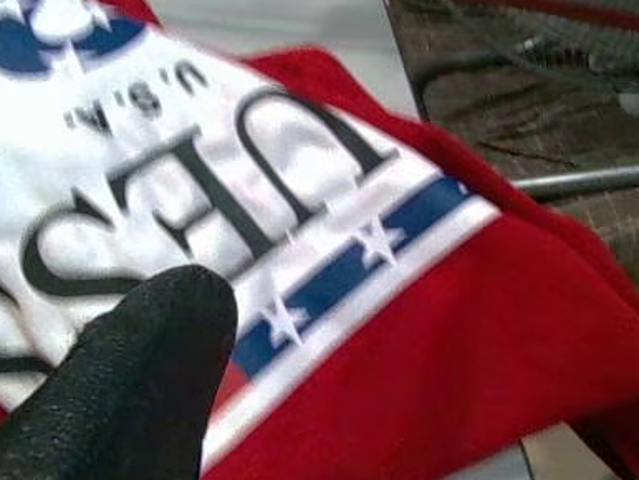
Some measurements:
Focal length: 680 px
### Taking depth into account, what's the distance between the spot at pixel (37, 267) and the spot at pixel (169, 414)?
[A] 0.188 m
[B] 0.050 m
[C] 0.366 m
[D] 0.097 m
D

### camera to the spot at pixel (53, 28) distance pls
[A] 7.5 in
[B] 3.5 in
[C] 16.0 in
A

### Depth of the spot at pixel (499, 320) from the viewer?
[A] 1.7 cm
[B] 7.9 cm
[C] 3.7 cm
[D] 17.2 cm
D

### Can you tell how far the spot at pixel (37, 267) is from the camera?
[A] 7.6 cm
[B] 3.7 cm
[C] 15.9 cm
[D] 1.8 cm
C

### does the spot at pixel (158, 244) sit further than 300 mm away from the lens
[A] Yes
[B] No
B

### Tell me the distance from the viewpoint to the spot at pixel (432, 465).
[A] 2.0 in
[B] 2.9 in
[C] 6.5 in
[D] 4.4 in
C

